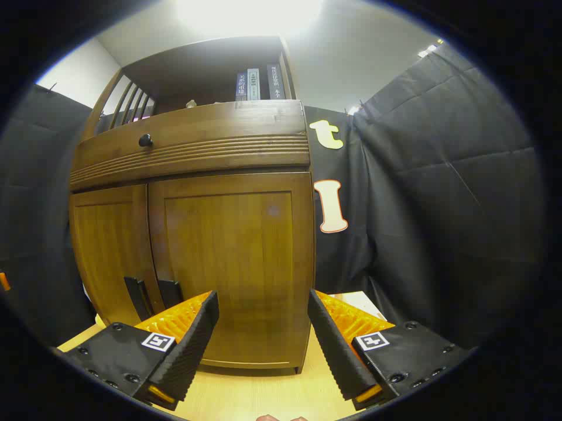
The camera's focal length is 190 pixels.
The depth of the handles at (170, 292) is 7.3in.
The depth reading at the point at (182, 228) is 7.4in.
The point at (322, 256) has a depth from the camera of 30.5in.
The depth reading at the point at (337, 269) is 30.9in.
